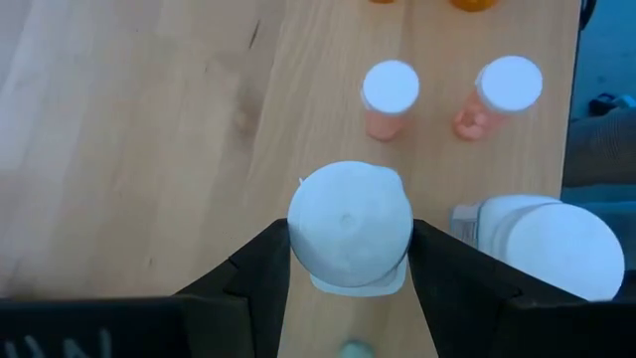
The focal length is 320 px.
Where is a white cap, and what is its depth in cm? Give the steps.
Location: (390, 90)
Edge pixels: (365, 79), (417, 94)
Size in pixels = sqrt((417 - 365)^2 + (94 - 79)^2) = 54 px
Real size ≈ 2.6 cm
Depth = focal length * real size / size in pixels = 320 * 2.6 / 54 = 15.4 cm
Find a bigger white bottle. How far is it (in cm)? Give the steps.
Location: (350, 215)
Edge pixels: (287, 219), (409, 236)
Size in pixels = sqrt((409 - 287)^2 + (236 - 219)^2) = 123 px
Real size ≈ 3.9 cm
Depth = focal length * real size / size in pixels = 320 * 3.9 / 123 = 10.1 cm
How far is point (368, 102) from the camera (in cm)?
15.3
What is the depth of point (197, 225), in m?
0.27
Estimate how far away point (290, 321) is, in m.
0.20
